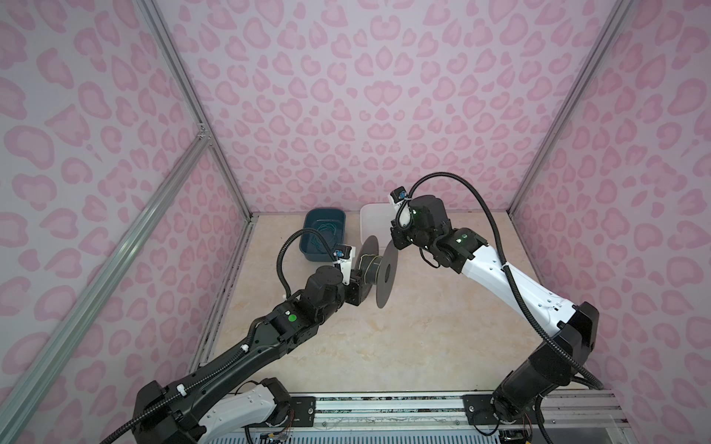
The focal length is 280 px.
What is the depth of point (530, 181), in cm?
111.0
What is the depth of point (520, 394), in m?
0.604
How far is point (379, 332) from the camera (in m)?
0.896
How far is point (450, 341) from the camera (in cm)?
87.9
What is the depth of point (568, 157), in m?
0.945
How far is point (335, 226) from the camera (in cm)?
112.1
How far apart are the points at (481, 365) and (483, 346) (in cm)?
5.9
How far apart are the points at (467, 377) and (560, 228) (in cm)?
61.5
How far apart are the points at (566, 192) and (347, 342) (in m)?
0.894
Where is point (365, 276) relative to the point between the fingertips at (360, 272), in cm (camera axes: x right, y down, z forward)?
1.3, 1.5, 2.2
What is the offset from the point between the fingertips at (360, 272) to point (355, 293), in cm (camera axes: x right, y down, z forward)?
-1.1, 3.7, -10.0
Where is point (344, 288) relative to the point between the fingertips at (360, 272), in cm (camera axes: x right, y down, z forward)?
-3.5, 2.4, -10.9
